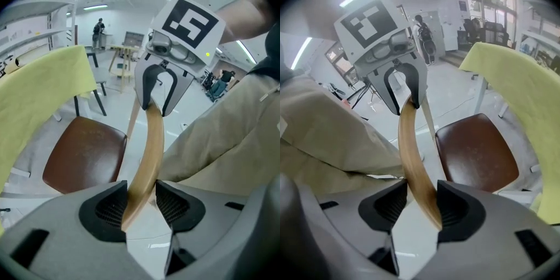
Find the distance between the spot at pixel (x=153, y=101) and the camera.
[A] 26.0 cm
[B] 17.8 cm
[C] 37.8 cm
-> [B] 17.8 cm
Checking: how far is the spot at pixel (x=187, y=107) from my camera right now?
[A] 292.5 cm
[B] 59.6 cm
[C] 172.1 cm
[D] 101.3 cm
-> [C] 172.1 cm
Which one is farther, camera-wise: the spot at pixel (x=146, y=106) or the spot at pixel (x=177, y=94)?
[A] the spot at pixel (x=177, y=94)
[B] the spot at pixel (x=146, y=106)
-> [B] the spot at pixel (x=146, y=106)
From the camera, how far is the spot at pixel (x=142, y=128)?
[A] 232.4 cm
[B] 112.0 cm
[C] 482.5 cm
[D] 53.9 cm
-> [B] 112.0 cm
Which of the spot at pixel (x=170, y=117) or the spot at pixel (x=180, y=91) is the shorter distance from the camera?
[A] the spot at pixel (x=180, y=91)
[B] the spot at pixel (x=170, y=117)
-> [A] the spot at pixel (x=180, y=91)
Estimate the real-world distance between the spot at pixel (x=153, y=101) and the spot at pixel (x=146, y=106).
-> 2.2 cm
